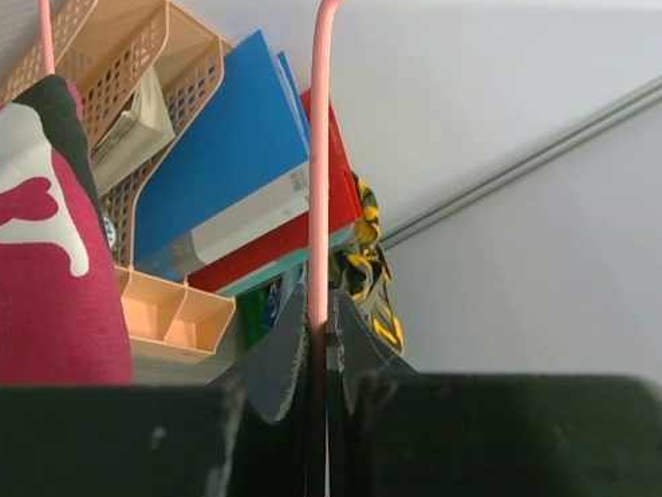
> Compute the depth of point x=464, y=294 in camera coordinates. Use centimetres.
104.1
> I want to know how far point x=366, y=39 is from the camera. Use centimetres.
71.7
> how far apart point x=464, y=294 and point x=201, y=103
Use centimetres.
64.0
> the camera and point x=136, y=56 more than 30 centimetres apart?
yep
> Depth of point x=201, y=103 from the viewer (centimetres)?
64.3
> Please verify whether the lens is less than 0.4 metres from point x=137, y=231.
nope
